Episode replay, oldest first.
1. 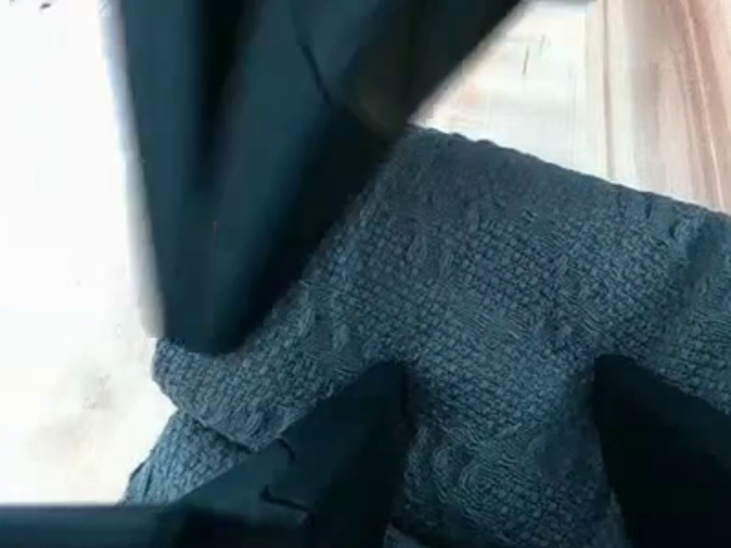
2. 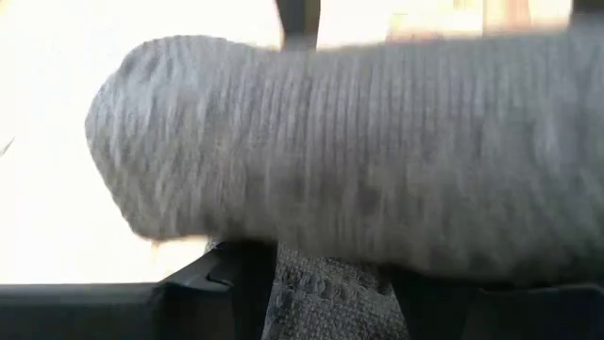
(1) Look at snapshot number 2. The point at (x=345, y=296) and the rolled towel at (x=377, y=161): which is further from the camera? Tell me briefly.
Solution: The point at (x=345, y=296) lies farther out.
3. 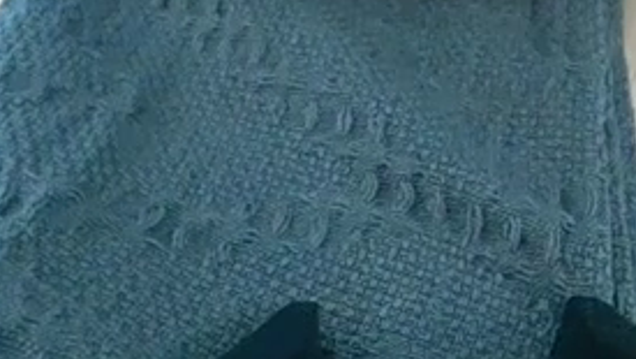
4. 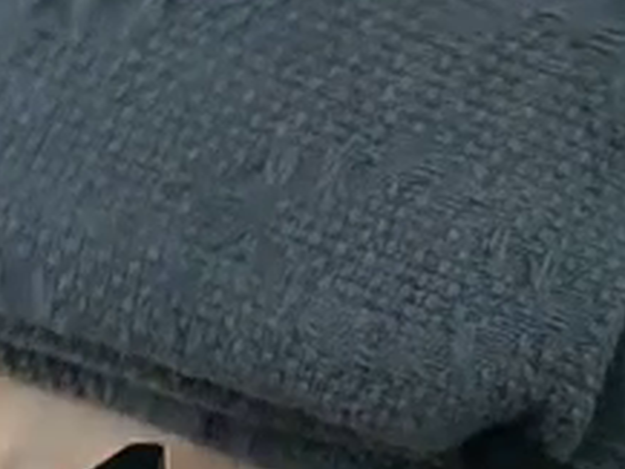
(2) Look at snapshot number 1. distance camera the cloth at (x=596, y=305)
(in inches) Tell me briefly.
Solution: Depth: 3.8 inches.
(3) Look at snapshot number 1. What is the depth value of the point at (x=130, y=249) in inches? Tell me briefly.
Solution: Its depth is about 5.1 inches.
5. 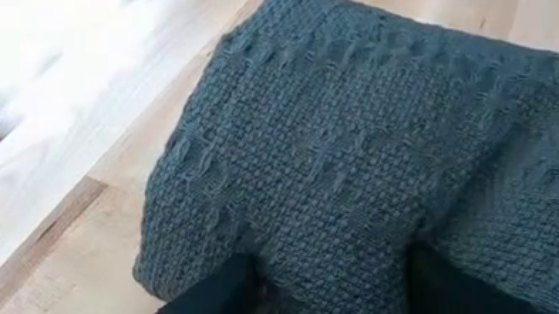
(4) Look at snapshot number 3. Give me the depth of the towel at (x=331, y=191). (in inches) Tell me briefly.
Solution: I'd say 5.1 inches.
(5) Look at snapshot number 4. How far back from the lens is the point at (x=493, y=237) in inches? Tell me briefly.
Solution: The camera is 4.0 inches from the point at (x=493, y=237).
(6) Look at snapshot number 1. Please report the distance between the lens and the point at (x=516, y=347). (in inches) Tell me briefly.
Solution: 3.8 inches from the camera.
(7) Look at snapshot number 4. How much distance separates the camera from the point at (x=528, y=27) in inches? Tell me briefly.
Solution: Estimated at 4.2 inches.
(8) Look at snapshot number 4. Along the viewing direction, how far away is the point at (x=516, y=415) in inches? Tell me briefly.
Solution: 4.0 inches or so.
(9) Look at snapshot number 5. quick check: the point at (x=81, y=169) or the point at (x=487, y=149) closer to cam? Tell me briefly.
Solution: That's the point at (x=487, y=149).
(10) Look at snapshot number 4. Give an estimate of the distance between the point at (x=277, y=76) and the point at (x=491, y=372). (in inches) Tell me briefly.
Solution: roughly 1.6 inches
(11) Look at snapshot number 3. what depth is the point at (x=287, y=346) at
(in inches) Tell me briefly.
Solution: Approximately 3.5 inches.
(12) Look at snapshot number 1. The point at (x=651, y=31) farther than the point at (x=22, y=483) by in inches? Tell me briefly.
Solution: Looks like 1.1 inches.
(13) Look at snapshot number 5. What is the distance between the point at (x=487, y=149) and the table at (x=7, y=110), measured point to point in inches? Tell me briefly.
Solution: Estimated: 6.4 inches.
